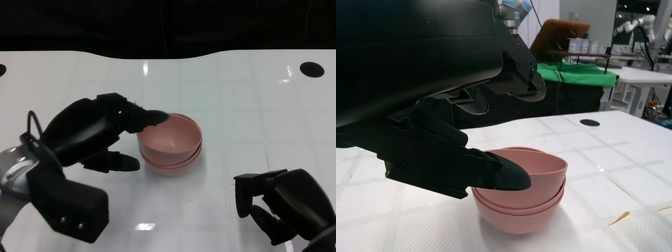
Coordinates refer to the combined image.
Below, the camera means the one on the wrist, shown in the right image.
1. Which one's nearer, the green-covered table located at <582, 73> or pixel <409, 7>?
pixel <409, 7>
2. I want the depth gap: how far behind pixel <343, 200> is pixel <637, 132>? Round it.
27 centimeters
3. Distance of pixel <412, 242> from the lens? Round it.
24 centimeters
4. Of pixel <512, 211> and pixel <657, 114>, which one is farther from the camera?
pixel <657, 114>
5. Give me the range from the camera to pixel <359, 157>. Round it.
40 centimeters
6. Judging from the image, how far is pixel <637, 132> from the green-covered table located at <582, 73>? Round it.
49 centimeters
